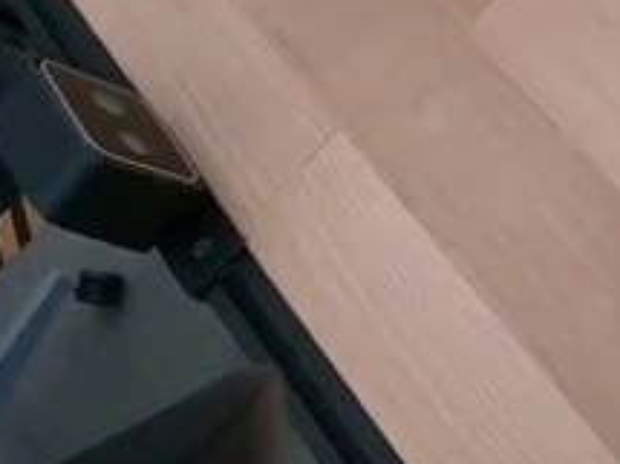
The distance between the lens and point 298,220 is 28.7 centimeters.
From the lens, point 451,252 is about 25.9 centimeters away.
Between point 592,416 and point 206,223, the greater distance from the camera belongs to point 206,223.
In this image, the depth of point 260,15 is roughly 31.1 centimeters.
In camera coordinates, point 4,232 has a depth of 155.7 centimeters.
